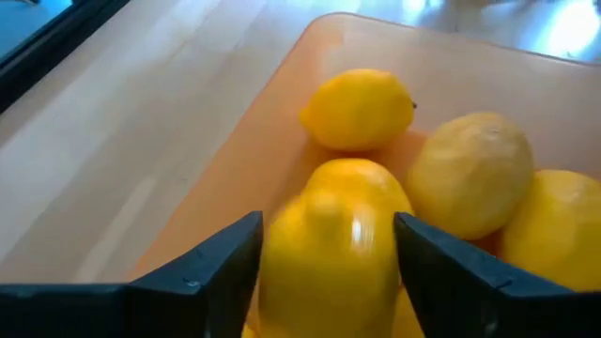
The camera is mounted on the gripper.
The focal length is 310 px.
how far is the hand from the lemon at <328, 249> at the finger tips
Answer:
I estimate 24mm.
